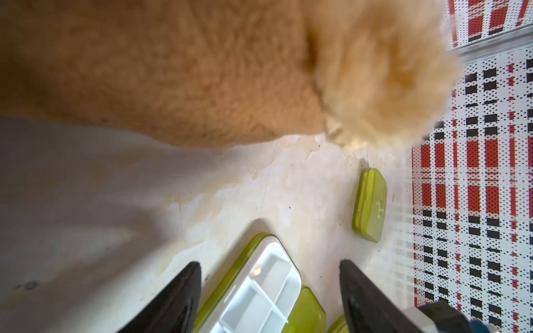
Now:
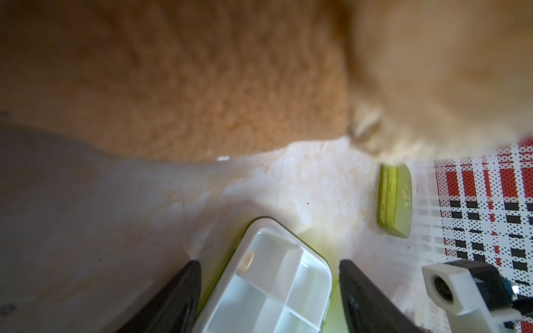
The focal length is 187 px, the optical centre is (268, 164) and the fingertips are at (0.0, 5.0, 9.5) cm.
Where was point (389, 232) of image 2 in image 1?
[362, 236]
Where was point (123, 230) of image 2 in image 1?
[128, 225]
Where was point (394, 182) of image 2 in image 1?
[370, 192]
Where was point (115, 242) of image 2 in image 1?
[122, 235]
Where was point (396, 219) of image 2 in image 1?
[368, 225]
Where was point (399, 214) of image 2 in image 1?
[372, 221]
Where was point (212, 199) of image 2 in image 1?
[205, 201]
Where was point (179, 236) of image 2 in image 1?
[175, 232]
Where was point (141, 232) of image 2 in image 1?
[143, 228]
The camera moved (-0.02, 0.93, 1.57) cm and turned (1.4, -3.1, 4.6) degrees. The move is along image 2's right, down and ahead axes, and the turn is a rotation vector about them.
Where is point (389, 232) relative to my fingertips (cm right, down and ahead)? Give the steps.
Same point in image 1: (362, 236)
Lens distortion: small
Without the rotation = (362, 236) rotated by (-1.4, 3.1, -4.6) degrees = (382, 235)
Parallax in x = 382 - 389 = -7 px, too small to triangulate
Estimated depth: about 24.8 cm
Right of the camera: about 16.1 cm
Down from the camera: about 8.4 cm
From the fingertips = (right, down, depth) - fingertips = (16.1, 8.4, 24.8) - (0.0, 5.0, 9.5) = (16.1, 3.4, 15.3) cm
Would the fingertips close on that exact spot? no
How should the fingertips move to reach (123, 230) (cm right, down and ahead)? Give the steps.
Same point in image 1: (128, 225)
Lens distortion: small
Without the rotation = (128, 225) rotated by (-1.4, 3.1, -4.6) degrees = (147, 238)
Parallax in x = 147 - 123 = 24 px
Pixels from centre = 147 - 268 = -121 px
Depth = (focal length * move right - pixels from centre * move ahead) / parallax = (187 * (-0.02) - (-121) * 1.57) / 24 = (-3.74 - (-189.97)) / 24 = 186.23 / 24 = 7.8 cm
Right of the camera = (x - centre x) * depth / focal length = (123 - 268) * 7.8 / 187 = -6.0 cm
Down from the camera = (y - centre y) * depth / focal length = (230 - 164) * 7.8 / 187 = 2.8 cm
From the fingertips = (right, down, depth) - fingertips = (-6.0, 2.8, 7.8) - (0.0, 5.0, 9.5) = (-6.0, -2.2, -1.7) cm
Would the fingertips close on that exact spot? no
